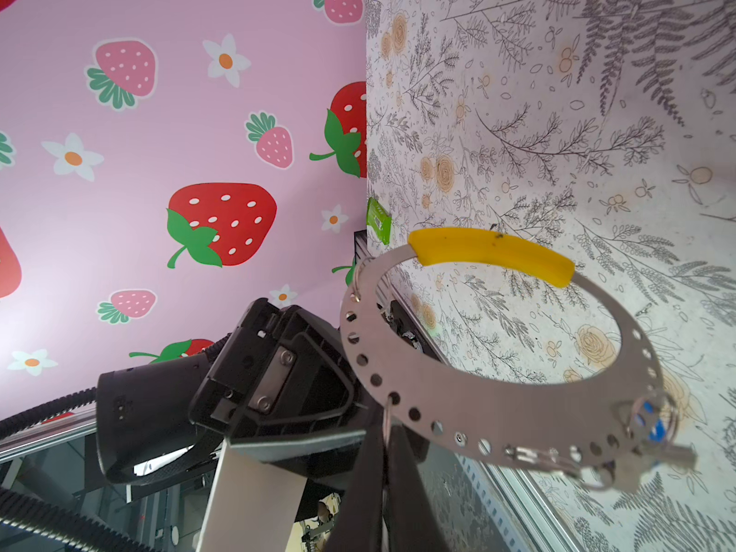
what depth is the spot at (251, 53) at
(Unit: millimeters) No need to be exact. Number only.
487
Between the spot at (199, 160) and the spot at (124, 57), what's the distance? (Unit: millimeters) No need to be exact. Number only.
148
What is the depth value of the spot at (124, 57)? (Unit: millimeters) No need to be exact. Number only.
443
